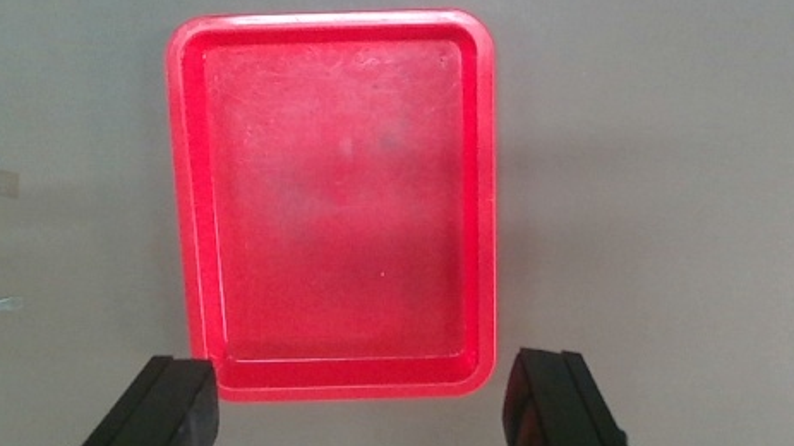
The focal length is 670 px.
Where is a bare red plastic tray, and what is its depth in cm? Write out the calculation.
Pixel: (333, 153)
Edge pixels: (329, 15), (338, 397)
Size in the image = √((338 − 329)² + (397 − 15)²) = 382 px
Real size ≈ 32.9 cm
Depth = focal length × real size ÷ size in the image = 670 × 32.9 ÷ 382 = 57.7 cm
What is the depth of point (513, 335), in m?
0.604
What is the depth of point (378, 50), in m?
0.558
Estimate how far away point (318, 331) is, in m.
0.602
